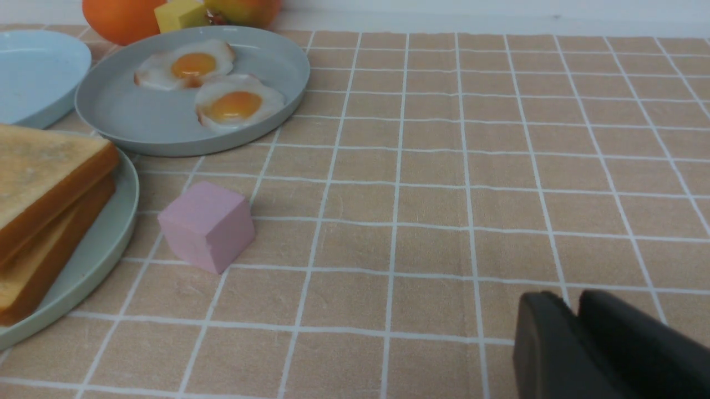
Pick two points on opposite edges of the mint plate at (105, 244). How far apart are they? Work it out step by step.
Physical size ≈ 10.7 cm
Edge pixels: (31, 335), (138, 178)
Size in the image = sqrt((138 - 31)^2 + (335 - 178)^2) = 190 px
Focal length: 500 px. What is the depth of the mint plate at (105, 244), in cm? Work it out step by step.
Distance from the camera = focal length * physical size / size in the image = 500 * 10.7 / 190 = 28.2 cm
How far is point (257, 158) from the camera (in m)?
0.368
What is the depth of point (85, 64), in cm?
45.2
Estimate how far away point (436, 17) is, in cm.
53.9
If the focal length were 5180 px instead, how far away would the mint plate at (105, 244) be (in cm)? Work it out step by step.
Distance from the camera = focal length * physical size / size in the image = 5180 * 10.7 / 190 = 291.7 cm
